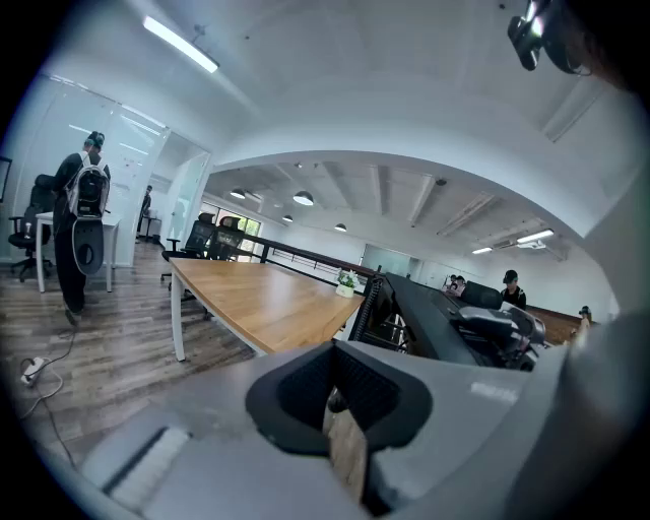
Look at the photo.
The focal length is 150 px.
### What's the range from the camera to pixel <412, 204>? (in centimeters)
448.3 cm

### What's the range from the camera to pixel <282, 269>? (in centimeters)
144.7 cm

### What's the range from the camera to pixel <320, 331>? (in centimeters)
52.0 cm

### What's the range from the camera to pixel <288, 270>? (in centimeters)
149.8 cm

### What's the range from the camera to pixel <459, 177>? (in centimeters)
111.8 cm

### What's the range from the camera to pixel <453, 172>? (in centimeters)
110.8 cm

